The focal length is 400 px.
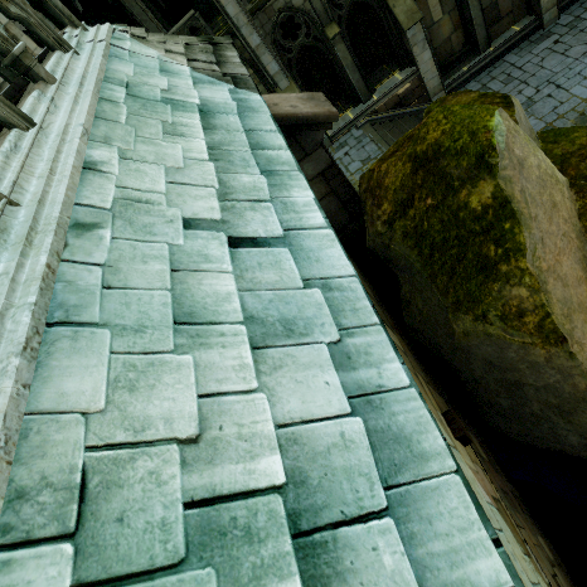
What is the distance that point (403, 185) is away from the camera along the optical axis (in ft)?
15.8

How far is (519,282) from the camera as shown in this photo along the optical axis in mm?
4131

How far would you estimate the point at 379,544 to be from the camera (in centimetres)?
145

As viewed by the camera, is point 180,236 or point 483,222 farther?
point 483,222

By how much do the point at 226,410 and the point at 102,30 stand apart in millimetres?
5420

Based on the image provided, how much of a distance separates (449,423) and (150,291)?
4.24 m

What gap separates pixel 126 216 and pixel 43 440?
1485 mm

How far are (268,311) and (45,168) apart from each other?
176cm

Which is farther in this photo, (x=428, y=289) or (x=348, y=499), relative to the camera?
(x=428, y=289)

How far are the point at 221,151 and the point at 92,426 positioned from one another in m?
2.70

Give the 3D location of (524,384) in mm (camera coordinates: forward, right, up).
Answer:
(4654, 2750, -1082)

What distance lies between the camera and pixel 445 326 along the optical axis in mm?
4936

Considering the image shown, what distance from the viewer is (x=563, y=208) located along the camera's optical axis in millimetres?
4481

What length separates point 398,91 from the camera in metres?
19.5

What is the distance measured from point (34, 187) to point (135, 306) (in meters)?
1.16

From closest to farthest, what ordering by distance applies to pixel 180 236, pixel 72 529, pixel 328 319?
pixel 72 529, pixel 328 319, pixel 180 236

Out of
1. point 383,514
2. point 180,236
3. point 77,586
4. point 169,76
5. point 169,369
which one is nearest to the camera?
point 77,586

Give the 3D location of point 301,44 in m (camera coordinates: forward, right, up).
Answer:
(18.16, 0.40, 11.20)

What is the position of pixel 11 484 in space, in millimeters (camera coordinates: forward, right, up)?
(1303, -876, -596)

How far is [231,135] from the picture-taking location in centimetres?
388

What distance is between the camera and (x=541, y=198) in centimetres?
426

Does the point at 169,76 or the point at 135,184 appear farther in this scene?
the point at 169,76

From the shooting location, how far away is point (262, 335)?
2103 millimetres
